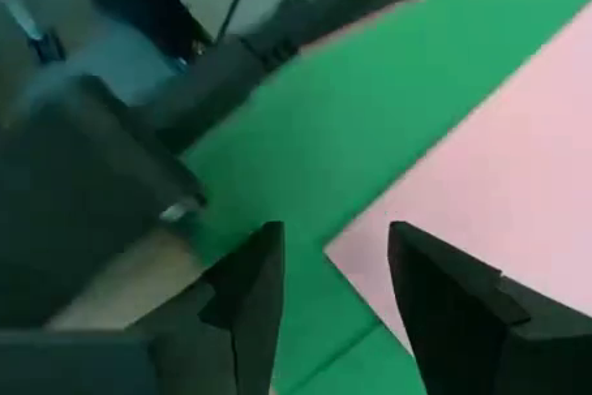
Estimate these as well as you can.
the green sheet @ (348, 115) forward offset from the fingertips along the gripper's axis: 2.8 cm
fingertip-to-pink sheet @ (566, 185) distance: 8.5 cm
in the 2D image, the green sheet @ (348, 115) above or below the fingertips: above
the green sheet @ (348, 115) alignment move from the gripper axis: right: 0.4 cm, then up: 2.8 cm
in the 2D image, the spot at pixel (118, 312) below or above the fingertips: below
